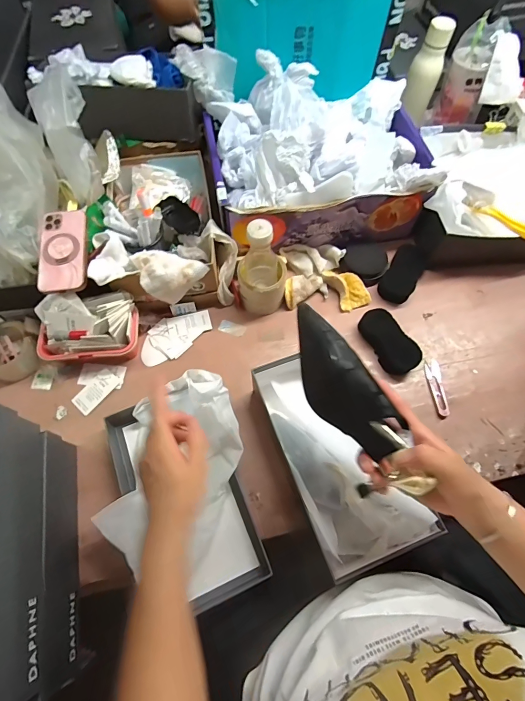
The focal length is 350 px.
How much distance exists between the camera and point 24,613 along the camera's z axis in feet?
1.211

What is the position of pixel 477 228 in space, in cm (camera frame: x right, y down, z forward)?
(41.4, -23.6, 67.2)

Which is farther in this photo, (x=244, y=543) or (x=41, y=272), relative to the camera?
(x=41, y=272)

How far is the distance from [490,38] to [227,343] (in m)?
0.766

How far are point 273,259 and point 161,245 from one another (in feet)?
0.779

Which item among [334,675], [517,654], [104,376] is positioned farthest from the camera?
[104,376]

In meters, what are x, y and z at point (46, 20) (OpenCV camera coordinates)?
(-0.478, -0.730, 0.773)

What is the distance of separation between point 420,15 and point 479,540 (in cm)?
125.4

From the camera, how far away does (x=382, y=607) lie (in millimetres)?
380

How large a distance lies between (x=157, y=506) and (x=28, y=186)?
0.502m

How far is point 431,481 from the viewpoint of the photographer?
34.3cm

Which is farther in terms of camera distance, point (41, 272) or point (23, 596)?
point (41, 272)

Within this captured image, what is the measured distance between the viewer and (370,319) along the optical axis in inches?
24.95

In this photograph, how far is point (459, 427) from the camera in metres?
0.577

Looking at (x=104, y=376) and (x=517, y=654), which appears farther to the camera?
(x=104, y=376)

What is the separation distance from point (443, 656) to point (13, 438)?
485 mm

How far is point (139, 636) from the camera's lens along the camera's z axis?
0.998ft

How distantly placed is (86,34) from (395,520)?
1.111 metres

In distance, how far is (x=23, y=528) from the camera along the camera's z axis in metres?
0.402

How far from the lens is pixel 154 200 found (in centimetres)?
70.4

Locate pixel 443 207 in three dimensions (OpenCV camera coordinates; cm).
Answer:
(31.5, -24.9, 60.8)

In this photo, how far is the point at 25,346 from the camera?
0.614 metres

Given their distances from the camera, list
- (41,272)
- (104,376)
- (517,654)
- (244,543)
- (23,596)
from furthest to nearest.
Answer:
(104,376) > (41,272) > (244,543) > (23,596) > (517,654)
